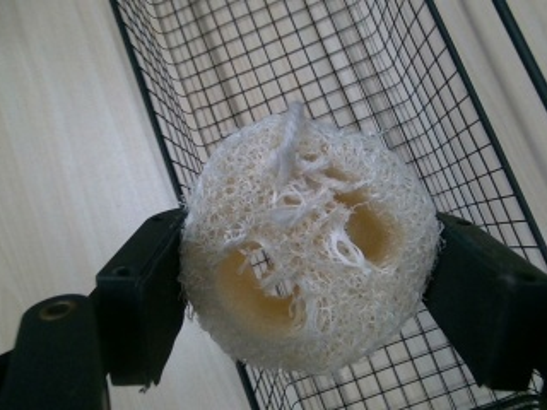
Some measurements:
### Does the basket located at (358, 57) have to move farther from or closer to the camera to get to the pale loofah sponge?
closer

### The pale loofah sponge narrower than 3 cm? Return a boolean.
false

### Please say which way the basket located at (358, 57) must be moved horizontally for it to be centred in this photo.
left

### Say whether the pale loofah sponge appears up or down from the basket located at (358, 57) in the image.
down

